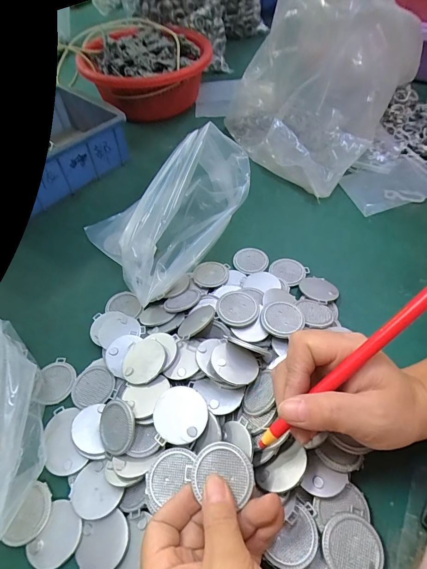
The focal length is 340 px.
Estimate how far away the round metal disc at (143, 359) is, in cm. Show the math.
Edges: (145, 338), (145, 385)
Actual span ≈ 4.1 cm
Apparent span = 385 − 338 = 47 px
Distance = focal length × actual span ÷ apparent span = 340 × 4.1 ÷ 47 = 29.7 cm
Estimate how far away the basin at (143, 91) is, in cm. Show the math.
Edges: (85, 79), (210, 42)
Actual span ≈ 23.1 cm
Apparent span = √((210 − 85)² + (79 − 42)²) = 130 px
Distance = focal length × actual span ÷ apparent span = 340 × 23.1 ÷ 130 = 60.4 cm
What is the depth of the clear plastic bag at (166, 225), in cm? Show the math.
Edges: (121, 269), (248, 156)
Actual span ≈ 18.4 cm
Apparent span = √((248 − 121)² + (269 − 156)²) = 170 px
Distance = focal length × actual span ÷ apparent span = 340 × 18.4 ÷ 170 = 36.8 cm
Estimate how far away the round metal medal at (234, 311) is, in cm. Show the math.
Edges: (215, 309), (259, 309)
Actual span ≈ 4.2 cm
Apparent span = 259 − 215 = 44 px
Distance = focal length × actual span ÷ apparent span = 340 × 4.2 ÷ 44 = 32.5 cm
